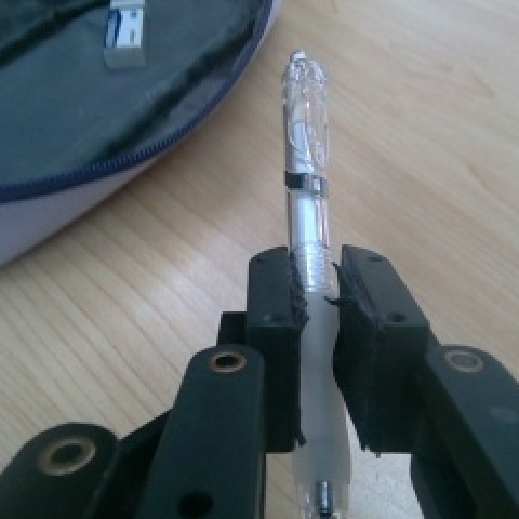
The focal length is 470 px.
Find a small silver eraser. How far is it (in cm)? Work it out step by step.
Pixel: (124, 52)
Endpoints: (107, 34), (143, 34)
Apparent size = 143 - 107 = 36 px
True size ≈ 1.8 cm
Depth = focal length · true size / apparent size = 470 · 1.8 / 36 = 23.5 cm
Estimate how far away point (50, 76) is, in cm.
22.1
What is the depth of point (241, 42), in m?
0.216
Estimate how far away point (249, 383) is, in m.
0.066
